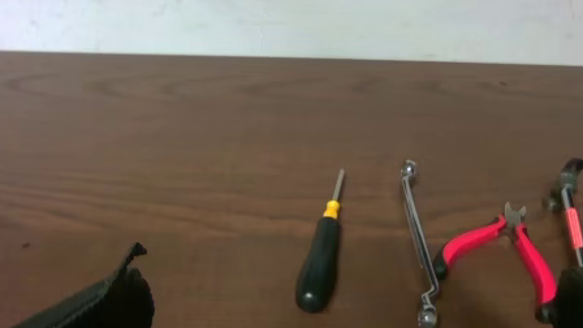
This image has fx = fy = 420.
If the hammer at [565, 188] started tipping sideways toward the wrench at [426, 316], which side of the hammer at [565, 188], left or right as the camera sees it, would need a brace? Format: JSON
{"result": "left"}
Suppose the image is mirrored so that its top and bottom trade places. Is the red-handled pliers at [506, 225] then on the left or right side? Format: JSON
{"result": "right"}
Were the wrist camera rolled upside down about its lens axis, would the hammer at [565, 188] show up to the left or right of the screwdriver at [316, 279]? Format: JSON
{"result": "left"}
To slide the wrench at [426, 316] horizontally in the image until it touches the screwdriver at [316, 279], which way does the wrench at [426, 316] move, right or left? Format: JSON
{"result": "left"}
